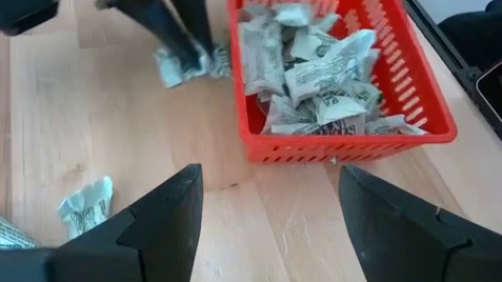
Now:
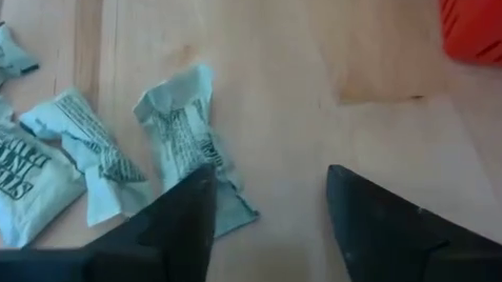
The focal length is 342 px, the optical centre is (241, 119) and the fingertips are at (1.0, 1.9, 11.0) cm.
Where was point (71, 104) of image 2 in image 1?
out of view
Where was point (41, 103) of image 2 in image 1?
out of view
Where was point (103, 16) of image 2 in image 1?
[12, 146]
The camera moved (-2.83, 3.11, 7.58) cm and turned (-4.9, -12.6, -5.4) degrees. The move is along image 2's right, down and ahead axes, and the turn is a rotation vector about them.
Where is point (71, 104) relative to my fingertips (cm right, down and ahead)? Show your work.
Same point in image 1: out of view, so can't triangulate
Depth ≈ 11.4 cm
Right of the camera = (x - centre x) × depth / focal length = (71 - 241) × 11.4 / 342 = -5.7 cm
Down from the camera = (y - centre y) × depth / focal length = (104 - 119) × 11.4 / 342 = -0.5 cm
From the fingertips = (right, down, depth) - fingertips = (-5.7, -0.5, 11.4) - (1.0, 1.9, 11.0) = (-6.7, -2.4, 0.4) cm
Between the fingers? no
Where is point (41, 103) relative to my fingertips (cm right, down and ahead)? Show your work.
Same point in image 1: out of view, so can't triangulate
Depth ≈ 11.5 cm
Right of the camera = (x - centre x) × depth / focal length = (41 - 241) × 11.5 / 342 = -6.7 cm
Down from the camera = (y - centre y) × depth / focal length = (103 - 119) × 11.5 / 342 = -0.5 cm
From the fingertips = (right, down, depth) - fingertips = (-6.7, -0.5, 11.5) - (1.0, 1.9, 11.0) = (-7.7, -2.4, 0.5) cm
Between the fingers? no
